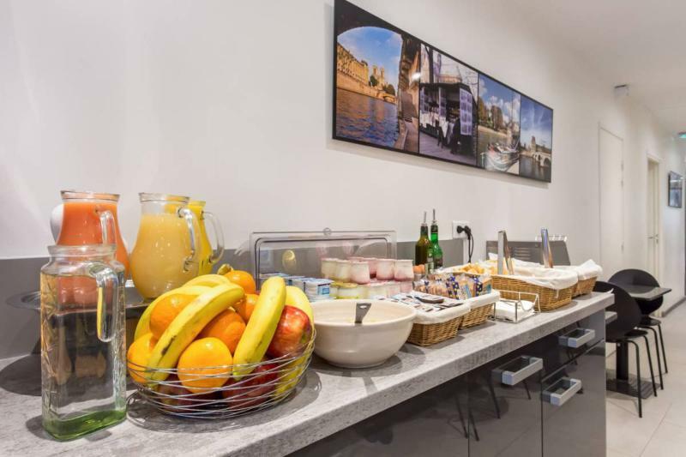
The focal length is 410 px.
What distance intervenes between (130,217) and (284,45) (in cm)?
75

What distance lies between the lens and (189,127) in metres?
1.16

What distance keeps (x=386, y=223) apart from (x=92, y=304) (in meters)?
1.28

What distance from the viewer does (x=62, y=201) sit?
0.95 metres

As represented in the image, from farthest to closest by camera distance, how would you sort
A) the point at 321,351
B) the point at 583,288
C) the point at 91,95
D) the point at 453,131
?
the point at 453,131 > the point at 583,288 > the point at 91,95 > the point at 321,351

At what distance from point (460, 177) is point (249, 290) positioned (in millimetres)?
1572

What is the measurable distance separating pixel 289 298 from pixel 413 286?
1.96 feet

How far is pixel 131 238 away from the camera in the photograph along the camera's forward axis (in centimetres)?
105

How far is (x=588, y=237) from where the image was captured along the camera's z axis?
358cm

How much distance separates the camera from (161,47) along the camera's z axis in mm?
1116

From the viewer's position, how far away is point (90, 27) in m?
1.00

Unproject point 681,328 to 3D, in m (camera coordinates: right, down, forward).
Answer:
(4.06, 1.20, 4.94)

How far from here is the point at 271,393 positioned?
0.63m

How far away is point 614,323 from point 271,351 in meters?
2.99

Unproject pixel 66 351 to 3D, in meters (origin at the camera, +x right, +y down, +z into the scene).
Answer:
(-0.39, 0.17, 0.58)

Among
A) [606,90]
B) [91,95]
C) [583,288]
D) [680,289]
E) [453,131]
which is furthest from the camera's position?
[680,289]

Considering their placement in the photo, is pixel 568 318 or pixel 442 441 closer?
pixel 442 441

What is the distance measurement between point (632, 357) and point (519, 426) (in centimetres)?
328

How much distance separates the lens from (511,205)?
258 cm

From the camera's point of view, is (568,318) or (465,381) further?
(568,318)

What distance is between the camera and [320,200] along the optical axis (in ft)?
4.90

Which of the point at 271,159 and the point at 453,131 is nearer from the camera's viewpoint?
the point at 271,159

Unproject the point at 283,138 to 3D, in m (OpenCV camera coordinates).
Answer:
(-0.20, -0.30, 1.38)
